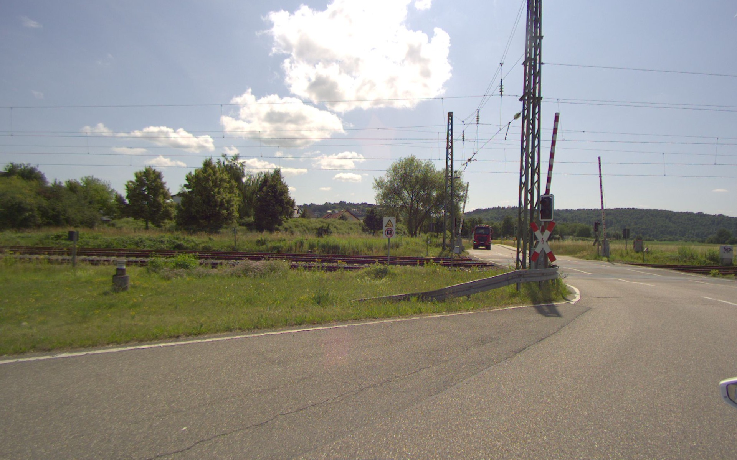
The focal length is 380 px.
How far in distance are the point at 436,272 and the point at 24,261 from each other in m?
16.3

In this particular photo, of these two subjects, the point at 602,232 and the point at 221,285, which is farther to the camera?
the point at 602,232

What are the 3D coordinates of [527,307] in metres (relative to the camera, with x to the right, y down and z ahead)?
(3.30, 1.53, 8.00)

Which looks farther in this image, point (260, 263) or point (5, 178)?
point (5, 178)

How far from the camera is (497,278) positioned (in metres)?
9.49

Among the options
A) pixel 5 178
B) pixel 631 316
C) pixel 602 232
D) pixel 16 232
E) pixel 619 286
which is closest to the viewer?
pixel 631 316

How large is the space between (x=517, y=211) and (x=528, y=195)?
71cm

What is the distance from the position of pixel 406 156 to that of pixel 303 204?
26.9 metres

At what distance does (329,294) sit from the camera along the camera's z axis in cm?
842

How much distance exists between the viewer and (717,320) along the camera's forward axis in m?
7.09

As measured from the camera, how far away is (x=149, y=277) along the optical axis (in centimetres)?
1307

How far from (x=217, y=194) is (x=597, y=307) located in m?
38.5

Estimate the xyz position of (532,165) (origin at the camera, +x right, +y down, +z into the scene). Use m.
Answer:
(5.91, -2.38, 13.86)

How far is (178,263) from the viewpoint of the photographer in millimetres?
14757

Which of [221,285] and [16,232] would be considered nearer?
[221,285]

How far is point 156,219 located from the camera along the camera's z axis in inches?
1701

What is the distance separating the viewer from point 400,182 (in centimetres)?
5285

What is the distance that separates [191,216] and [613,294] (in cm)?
4067

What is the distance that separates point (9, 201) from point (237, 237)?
83.5ft

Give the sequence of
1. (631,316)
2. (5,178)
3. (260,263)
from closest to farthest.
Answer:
1. (631,316)
2. (260,263)
3. (5,178)

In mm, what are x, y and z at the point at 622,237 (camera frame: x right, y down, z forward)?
(21063, 385, 31696)

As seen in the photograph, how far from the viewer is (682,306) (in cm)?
841

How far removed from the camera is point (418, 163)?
5369 centimetres
